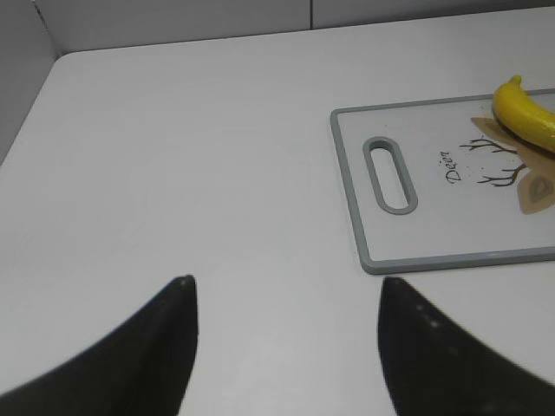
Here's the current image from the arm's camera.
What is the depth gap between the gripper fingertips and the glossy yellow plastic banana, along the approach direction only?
roughly 340 millimetres
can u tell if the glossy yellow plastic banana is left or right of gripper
right
